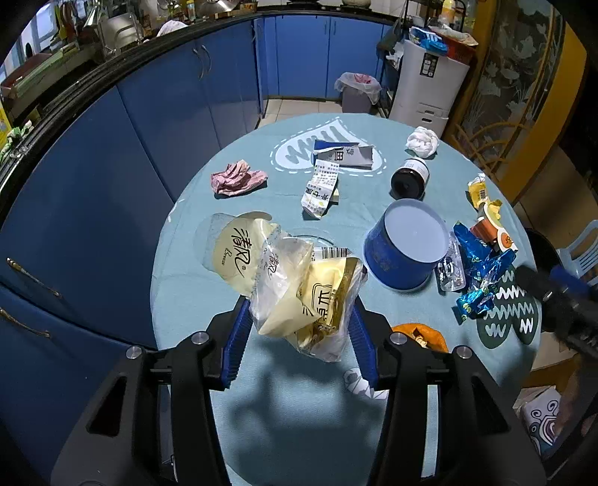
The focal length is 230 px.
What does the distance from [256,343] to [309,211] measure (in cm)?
14.4

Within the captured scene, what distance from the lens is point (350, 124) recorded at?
36.6 cm

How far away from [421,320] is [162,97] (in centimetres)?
63.9

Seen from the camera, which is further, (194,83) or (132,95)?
(194,83)

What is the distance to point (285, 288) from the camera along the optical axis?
0.100 metres

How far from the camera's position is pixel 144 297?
41.9cm

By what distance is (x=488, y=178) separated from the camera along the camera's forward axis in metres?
0.313

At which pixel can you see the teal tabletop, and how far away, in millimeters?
[179, 269], 219 millimeters

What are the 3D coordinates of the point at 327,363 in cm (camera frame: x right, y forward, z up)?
(2.5, 17.6, -10.5)

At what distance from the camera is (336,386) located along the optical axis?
0.165 metres

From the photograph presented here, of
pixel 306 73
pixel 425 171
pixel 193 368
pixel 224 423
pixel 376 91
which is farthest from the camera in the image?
pixel 306 73

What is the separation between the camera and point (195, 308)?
199 mm

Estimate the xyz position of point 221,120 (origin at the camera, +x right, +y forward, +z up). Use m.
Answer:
(-0.305, 0.791, 0.477)

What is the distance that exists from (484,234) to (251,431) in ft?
1.103

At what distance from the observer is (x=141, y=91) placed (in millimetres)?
315

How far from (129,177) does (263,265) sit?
421 mm

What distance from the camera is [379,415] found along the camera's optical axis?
0.485ft

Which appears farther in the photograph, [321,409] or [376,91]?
[376,91]
